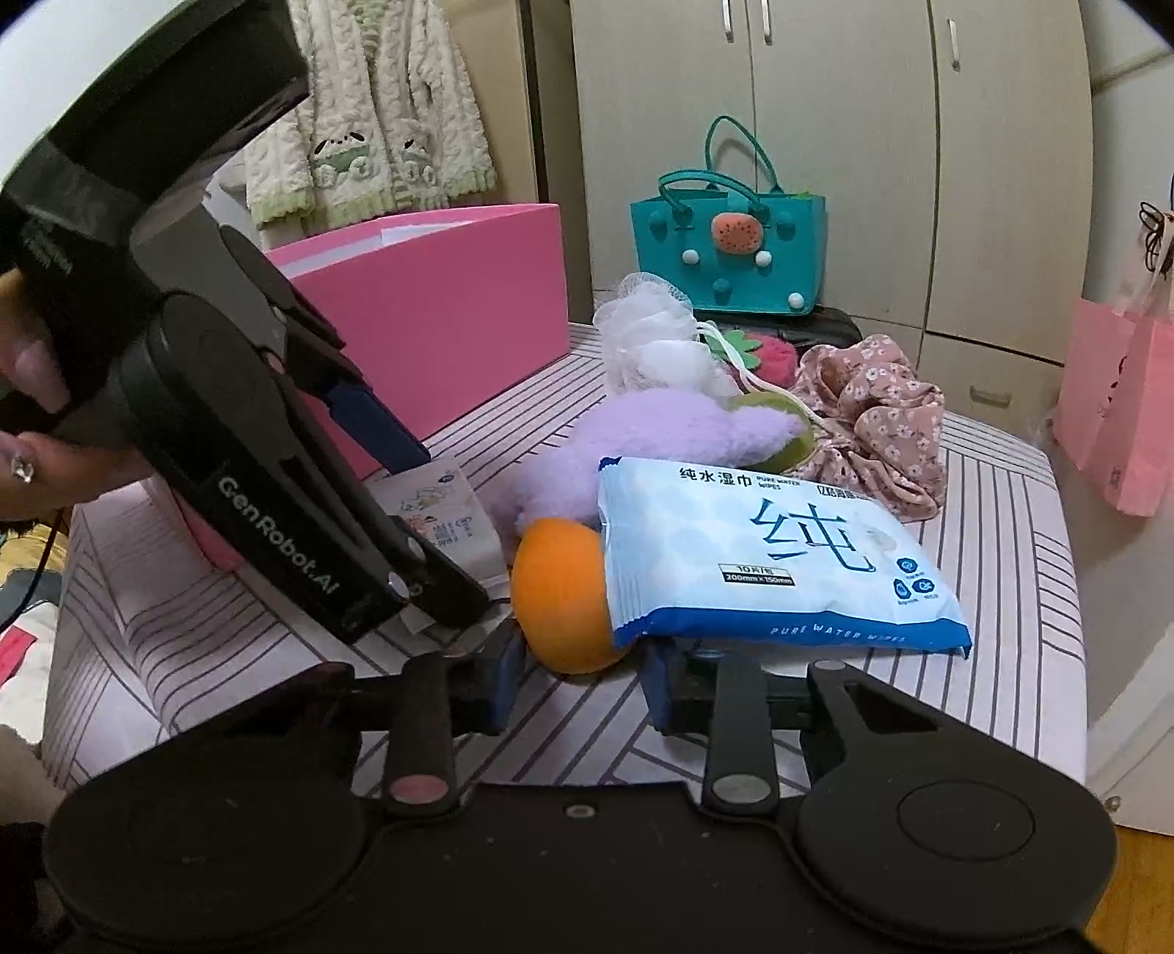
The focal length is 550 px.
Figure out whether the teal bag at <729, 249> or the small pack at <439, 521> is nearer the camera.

small pack

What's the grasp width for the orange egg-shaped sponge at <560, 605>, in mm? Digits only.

26

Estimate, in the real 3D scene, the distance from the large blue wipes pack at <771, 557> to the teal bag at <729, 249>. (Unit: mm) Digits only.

756

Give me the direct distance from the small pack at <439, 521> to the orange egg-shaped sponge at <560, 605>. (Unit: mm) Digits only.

78

